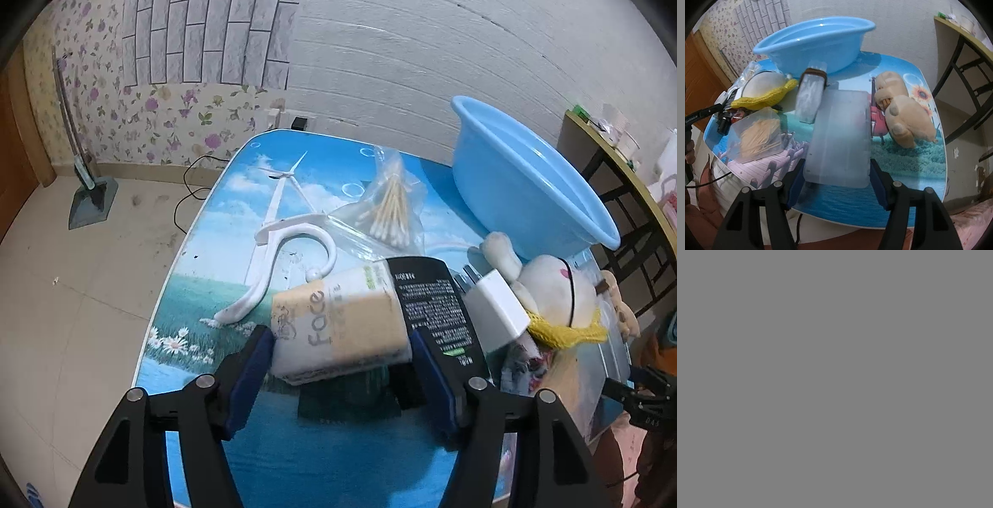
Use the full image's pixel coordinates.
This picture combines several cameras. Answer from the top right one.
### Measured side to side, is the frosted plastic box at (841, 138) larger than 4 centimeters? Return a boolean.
True

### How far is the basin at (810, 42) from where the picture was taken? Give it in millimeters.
The camera is 121 millimeters from the basin at (810, 42).

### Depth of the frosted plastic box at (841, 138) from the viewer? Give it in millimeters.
The camera is 115 millimeters from the frosted plastic box at (841, 138).

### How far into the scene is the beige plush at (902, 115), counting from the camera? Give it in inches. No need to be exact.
4 inches from the camera.

